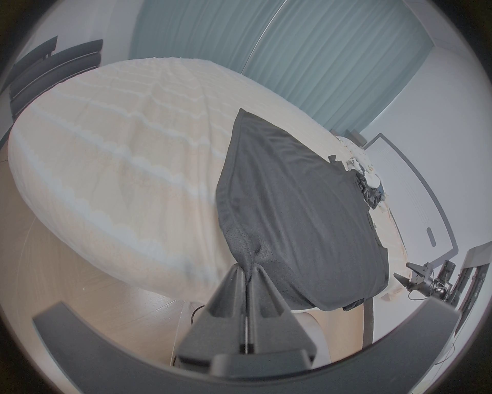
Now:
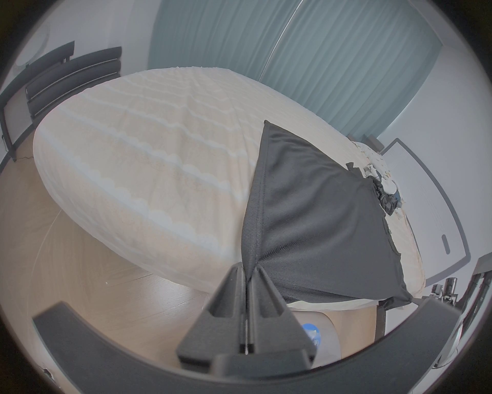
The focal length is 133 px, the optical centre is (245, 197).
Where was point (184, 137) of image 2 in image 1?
[140, 126]
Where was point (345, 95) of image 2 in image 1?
[328, 90]
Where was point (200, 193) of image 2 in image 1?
[147, 189]
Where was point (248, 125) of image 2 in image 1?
[219, 113]
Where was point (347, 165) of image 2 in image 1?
[329, 157]
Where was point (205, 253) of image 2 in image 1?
[149, 262]
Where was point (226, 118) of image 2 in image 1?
[194, 106]
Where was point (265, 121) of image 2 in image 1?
[240, 109]
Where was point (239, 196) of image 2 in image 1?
[194, 191]
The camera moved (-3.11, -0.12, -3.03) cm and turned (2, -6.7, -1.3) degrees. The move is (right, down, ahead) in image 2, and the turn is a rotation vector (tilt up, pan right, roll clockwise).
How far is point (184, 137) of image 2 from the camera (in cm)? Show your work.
In image 1: (140, 126)
Lens distortion: too large to triangulate
Estimated depth ≈ 20.0 cm
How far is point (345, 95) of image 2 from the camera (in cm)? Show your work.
In image 1: (328, 90)
Lens distortion: too large to triangulate
Estimated depth ≈ 107.2 cm
